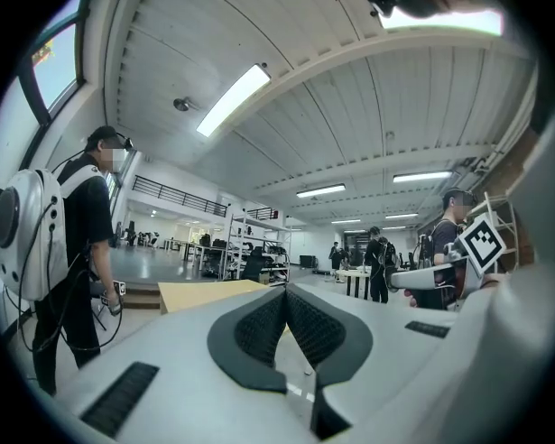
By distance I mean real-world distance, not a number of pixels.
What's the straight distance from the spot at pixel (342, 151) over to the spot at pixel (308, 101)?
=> 1.10 m
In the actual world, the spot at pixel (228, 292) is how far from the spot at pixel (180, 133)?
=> 2.58 m
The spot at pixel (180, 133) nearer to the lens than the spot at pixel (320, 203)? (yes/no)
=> Yes
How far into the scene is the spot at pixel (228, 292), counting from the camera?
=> 1.05 m
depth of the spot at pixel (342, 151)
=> 2.07 m
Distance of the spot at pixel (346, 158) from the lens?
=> 2.22 m
